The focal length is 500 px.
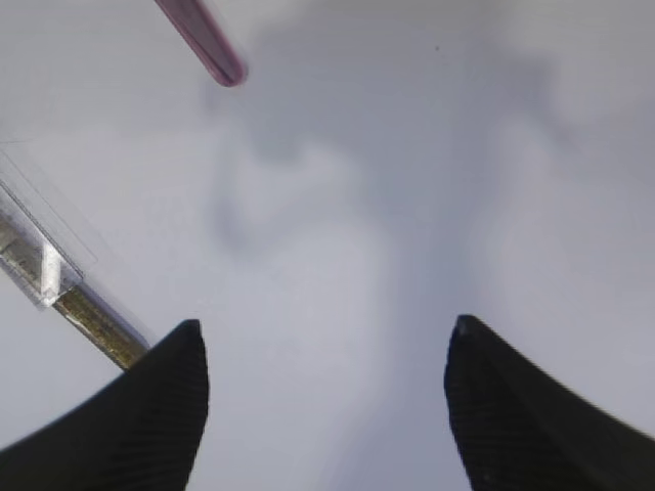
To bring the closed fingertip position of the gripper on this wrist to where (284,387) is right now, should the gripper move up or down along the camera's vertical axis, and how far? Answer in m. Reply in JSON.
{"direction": "down", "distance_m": 0.062}

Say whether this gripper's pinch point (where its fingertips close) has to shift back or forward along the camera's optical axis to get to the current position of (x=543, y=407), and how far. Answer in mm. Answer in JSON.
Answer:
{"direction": "back", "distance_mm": 42}

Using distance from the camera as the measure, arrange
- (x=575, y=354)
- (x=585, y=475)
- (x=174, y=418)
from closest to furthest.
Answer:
(x=585, y=475) < (x=174, y=418) < (x=575, y=354)

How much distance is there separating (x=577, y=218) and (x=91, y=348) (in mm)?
263

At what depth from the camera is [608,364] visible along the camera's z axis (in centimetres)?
26.6

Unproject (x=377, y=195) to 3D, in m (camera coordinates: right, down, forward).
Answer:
(0.024, -0.016, 0.255)

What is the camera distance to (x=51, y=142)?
25.5 centimetres

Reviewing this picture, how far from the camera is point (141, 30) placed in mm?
245

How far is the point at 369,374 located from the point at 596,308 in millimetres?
122

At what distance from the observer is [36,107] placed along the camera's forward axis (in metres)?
0.252

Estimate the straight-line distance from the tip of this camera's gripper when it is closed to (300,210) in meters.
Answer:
0.141

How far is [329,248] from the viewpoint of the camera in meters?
0.260

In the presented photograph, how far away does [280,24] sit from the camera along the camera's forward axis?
0.795ft

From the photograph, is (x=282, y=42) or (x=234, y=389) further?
(x=234, y=389)

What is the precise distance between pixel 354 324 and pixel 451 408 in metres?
0.152

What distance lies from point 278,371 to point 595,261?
0.174 meters

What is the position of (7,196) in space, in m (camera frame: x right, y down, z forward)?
(-0.165, -0.015, 0.259)

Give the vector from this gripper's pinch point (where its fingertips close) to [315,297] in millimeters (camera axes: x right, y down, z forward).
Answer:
(-6, 12, 144)

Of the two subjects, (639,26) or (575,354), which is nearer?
(639,26)

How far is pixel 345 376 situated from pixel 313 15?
185 mm

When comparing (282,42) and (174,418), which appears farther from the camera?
(282,42)

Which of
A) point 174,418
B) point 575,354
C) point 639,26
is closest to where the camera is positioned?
point 174,418

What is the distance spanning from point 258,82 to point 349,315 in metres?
0.128

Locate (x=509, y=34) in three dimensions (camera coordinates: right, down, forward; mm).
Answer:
(85, -91, 240)

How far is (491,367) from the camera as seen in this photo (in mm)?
93

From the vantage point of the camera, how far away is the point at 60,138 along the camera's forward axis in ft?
0.834

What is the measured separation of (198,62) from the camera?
246 millimetres
